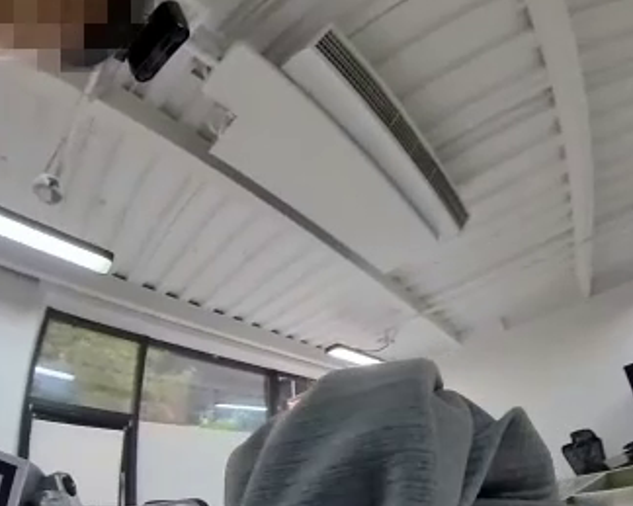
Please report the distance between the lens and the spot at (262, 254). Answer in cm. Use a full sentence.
Seen from the camera, the spot at (262, 254) lies at a depth of 249 centimetres.
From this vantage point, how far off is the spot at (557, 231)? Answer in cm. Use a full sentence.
Relative to the camera, the spot at (557, 231) sits at a depth of 230 centimetres.
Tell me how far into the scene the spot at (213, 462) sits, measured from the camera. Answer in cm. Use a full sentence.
The picture puts the spot at (213, 462) at a depth of 246 centimetres.
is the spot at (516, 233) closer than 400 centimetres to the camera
yes
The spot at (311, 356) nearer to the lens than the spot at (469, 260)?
no
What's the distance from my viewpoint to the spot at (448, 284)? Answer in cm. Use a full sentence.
From the viewpoint of this photo, the spot at (448, 284) is 292 centimetres away.
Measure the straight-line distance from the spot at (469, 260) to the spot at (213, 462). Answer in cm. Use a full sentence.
Between the spot at (469, 260) and the spot at (213, 462), the distance is 328 centimetres.
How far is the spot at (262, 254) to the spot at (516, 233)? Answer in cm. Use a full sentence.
The spot at (516, 233) lies at a distance from the spot at (262, 254) of about 222 centimetres.
